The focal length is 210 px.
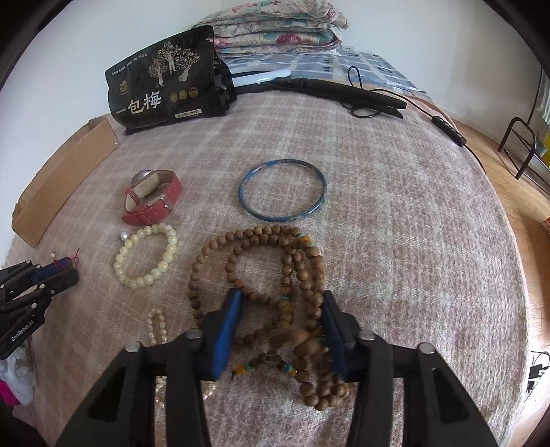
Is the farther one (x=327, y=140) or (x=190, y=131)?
(x=190, y=131)

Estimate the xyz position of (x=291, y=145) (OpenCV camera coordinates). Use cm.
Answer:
(1.5, -9.6, 20.3)

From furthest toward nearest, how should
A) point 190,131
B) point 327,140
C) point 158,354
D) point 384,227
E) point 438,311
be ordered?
point 190,131 > point 327,140 > point 384,227 > point 438,311 > point 158,354

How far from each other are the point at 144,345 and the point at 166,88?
13.44 inches

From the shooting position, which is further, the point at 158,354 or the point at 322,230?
the point at 322,230

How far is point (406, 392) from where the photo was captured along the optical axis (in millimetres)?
52

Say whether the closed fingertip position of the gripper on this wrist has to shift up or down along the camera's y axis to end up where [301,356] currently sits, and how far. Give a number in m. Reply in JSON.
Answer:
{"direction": "down", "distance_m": 0.019}

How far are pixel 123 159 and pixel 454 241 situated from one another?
411 millimetres

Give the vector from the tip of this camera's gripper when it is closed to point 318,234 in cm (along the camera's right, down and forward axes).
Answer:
(2.7, -3.9, 1.3)

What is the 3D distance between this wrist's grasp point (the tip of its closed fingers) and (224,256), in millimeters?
44

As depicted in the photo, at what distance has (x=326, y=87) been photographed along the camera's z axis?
26.7 cm

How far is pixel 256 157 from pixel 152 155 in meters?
0.150

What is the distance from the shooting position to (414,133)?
0.216 meters

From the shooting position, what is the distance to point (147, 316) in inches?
4.66

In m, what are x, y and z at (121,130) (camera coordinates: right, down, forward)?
(-0.341, -0.238, 0.324)

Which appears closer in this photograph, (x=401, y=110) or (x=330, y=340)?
(x=330, y=340)

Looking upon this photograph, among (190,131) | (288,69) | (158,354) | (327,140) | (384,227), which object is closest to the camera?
(158,354)

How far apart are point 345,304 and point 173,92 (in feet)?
1.153

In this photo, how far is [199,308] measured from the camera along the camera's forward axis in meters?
0.119

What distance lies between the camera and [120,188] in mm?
199

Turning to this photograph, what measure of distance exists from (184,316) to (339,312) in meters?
0.092

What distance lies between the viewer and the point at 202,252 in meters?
0.138

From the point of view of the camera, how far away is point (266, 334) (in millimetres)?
108

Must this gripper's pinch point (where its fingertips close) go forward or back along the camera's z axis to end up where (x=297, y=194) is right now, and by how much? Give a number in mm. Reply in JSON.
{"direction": "forward", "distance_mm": 33}

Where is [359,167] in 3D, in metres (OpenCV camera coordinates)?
(0.077, -0.066, 0.178)

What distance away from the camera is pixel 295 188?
167 mm

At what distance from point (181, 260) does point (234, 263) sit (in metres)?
0.041
